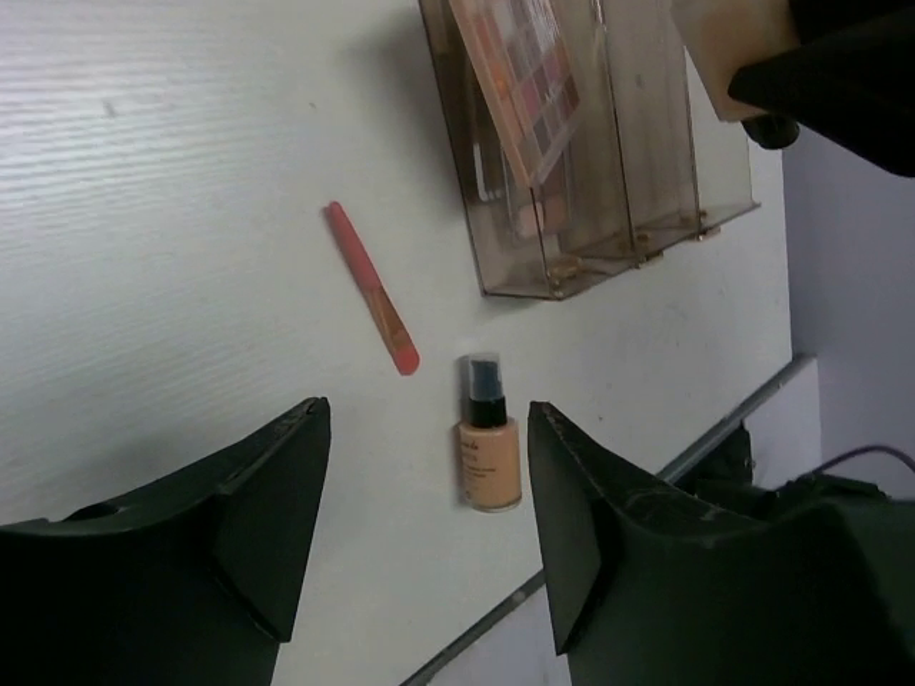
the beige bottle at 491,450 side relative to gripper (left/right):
right
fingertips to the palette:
20.0cm
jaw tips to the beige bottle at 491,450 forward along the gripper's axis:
8.4cm
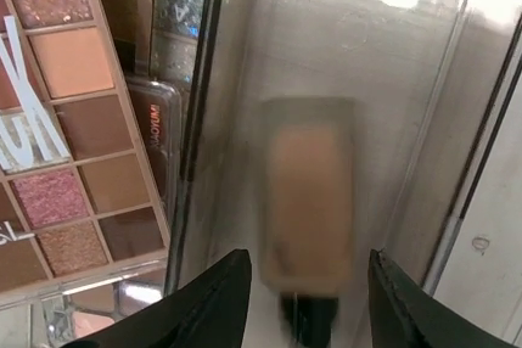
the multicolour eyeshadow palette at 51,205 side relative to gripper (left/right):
left
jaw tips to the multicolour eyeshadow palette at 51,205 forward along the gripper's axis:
0.9cm
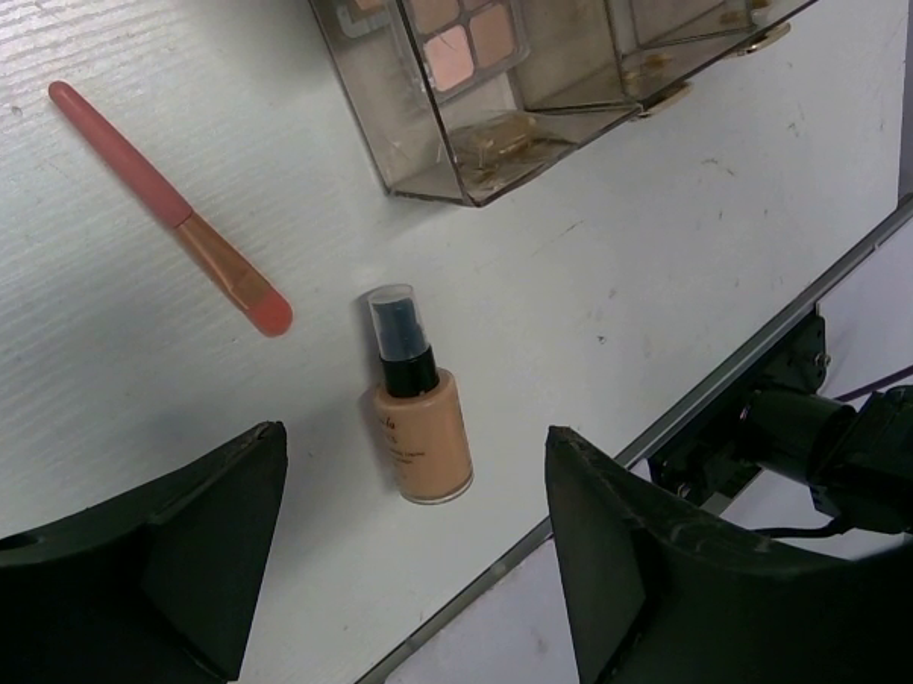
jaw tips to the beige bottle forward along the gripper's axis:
6.4cm
